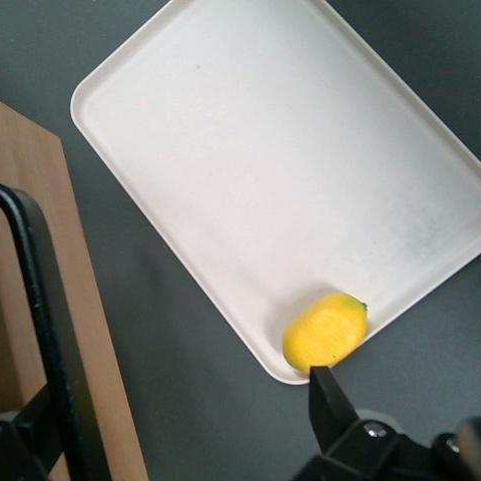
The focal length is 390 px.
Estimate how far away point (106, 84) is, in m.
0.412
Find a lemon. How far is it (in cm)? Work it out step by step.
Pixel: (330, 328)
Opposite edges: (289, 363), (362, 302)
Size in the image = sqrt((362 - 289)**2 + (363 - 302)**2) = 95 px
Actual size ~ 8.2 cm
Distance = focal length * actual size / size in the image = 390 * 8.2 / 95 = 33.7 cm
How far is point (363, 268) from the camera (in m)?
0.362
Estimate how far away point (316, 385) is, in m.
0.126
